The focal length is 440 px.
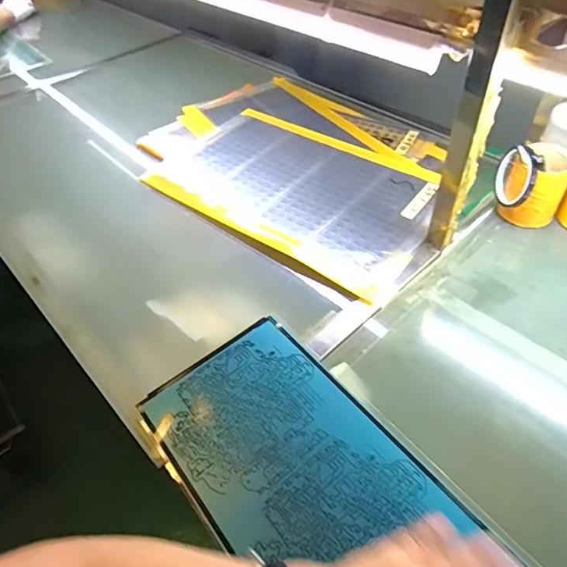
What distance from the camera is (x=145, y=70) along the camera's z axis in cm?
124.9

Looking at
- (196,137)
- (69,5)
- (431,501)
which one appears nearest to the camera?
(431,501)

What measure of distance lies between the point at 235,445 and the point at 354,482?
134 millimetres

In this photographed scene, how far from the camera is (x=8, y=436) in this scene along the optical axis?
41.37 inches

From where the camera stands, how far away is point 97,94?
1219 mm

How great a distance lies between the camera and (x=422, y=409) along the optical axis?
52.1 cm

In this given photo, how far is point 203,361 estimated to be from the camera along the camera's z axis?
1.852 feet

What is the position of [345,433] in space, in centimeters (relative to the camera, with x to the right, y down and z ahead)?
(7.0, 16.7, 49.5)

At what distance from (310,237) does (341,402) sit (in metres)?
0.277

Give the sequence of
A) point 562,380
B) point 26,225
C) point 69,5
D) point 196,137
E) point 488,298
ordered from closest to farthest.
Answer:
point 562,380 < point 488,298 < point 26,225 < point 196,137 < point 69,5

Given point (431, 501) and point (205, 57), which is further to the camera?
point (205, 57)

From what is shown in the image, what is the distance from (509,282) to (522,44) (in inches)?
12.14

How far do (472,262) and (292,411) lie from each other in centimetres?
35.8

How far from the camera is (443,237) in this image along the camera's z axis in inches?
25.95

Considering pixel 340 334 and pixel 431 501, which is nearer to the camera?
pixel 431 501

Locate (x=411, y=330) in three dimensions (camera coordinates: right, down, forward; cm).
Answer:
(17.1, 6.3, 58.9)

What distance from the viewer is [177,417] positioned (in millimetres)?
512

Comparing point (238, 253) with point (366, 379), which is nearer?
point (366, 379)

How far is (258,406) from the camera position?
521 mm

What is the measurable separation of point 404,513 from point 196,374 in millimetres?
280

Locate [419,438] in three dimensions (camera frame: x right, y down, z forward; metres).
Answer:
(0.154, 0.176, 0.501)

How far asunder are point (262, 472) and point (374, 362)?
194mm

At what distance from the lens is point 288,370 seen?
0.550m
